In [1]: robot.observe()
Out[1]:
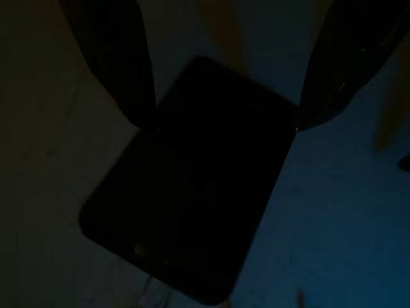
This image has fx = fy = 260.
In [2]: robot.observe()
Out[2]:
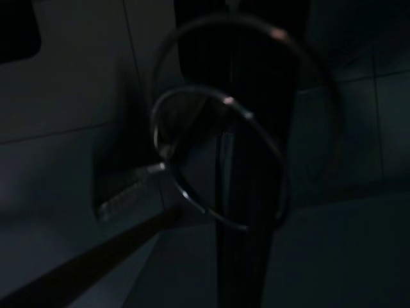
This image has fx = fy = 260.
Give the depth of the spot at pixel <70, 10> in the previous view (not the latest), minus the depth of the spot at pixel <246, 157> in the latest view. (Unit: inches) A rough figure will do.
-2
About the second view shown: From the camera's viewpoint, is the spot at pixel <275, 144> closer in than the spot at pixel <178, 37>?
Yes.
